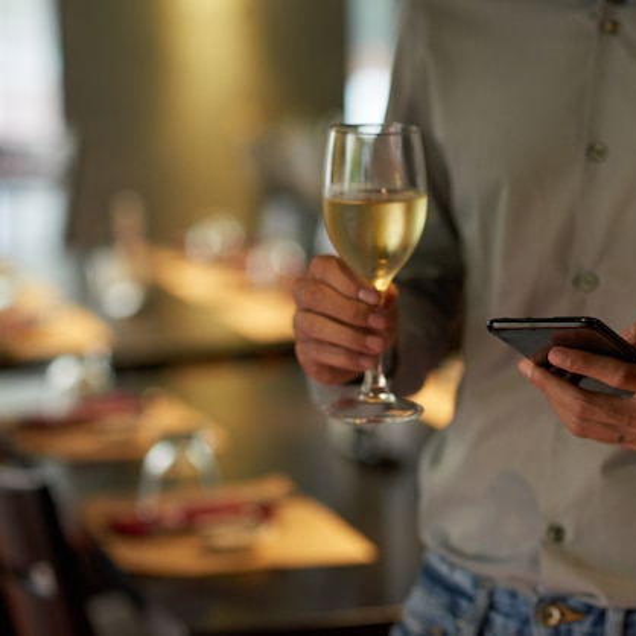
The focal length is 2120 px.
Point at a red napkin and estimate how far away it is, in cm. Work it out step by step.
Location: (190, 516)
Opposite edges: (108, 525), (276, 505)
Apparent size = sqrt((276 - 108)**2 + (525 - 505)**2) = 169 px
Real size ~ 19.5 cm
Distance from the camera = focal length * real size / apparent size = 2120 * 19.5 / 169 = 244.6 cm
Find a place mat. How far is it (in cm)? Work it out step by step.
Location: (268, 548)
Opposite edges: (98, 542), (372, 542)
Apparent size = 372 - 98 = 274 px
Real size ~ 30.9 cm
Distance from the camera = focal length * real size / apparent size = 2120 * 30.9 / 274 = 239.1 cm
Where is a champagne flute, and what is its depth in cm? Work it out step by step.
Location: (373, 233)
Opposite edges: (373, 422), (379, 124)
Apparent size = sqrt((379 - 373)**2 + (422 - 124)**2) = 298 px
Real size ~ 21.8 cm
Distance from the camera = focal length * real size / apparent size = 2120 * 21.8 / 298 = 155.1 cm
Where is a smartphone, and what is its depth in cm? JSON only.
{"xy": [566, 337], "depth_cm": 140.8}
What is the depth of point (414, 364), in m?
1.784
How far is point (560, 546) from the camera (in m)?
1.679
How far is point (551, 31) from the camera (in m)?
1.751
